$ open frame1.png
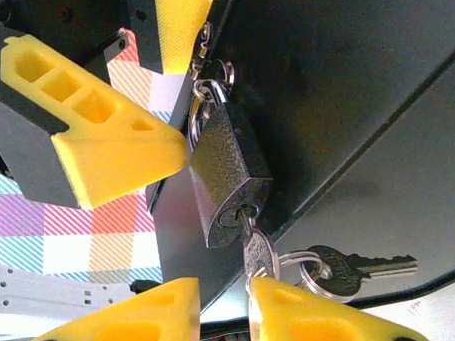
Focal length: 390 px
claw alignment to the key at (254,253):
8 mm to the right, 0 mm up.
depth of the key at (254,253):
106 mm.
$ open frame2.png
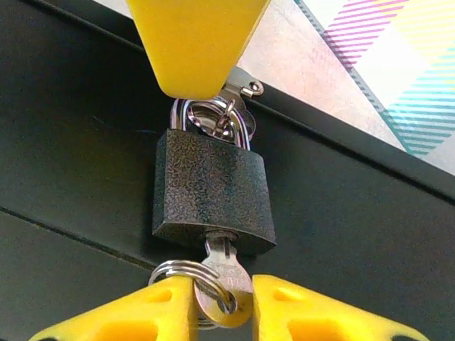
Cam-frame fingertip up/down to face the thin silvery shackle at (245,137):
Up.
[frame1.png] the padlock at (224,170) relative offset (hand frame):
0 mm to the right, 18 mm up, 29 mm forward.
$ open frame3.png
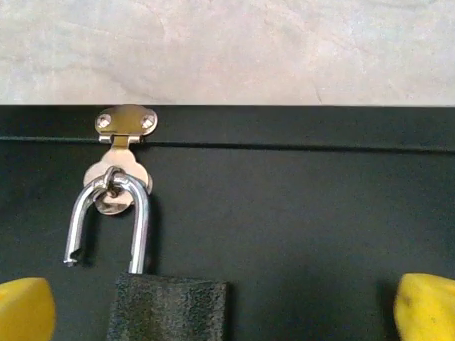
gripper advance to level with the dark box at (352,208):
28 mm.
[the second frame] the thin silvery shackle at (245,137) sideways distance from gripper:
7 mm to the right.
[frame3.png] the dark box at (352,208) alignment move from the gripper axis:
38 mm to the right, 6 mm up.
